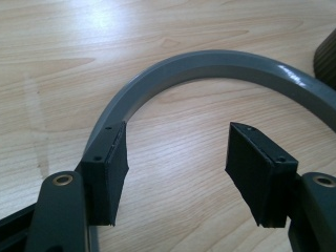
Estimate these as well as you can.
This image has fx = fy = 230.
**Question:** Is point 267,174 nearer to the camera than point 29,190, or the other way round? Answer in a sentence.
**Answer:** Of point 29,190 and point 267,174, nearest the camera position is point 267,174.

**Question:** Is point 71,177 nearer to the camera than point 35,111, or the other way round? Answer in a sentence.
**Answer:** Of point 35,111 and point 71,177, nearest the camera position is point 71,177.

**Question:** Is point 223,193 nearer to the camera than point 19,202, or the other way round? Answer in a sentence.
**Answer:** Of point 19,202 and point 223,193, nearest the camera position is point 19,202.

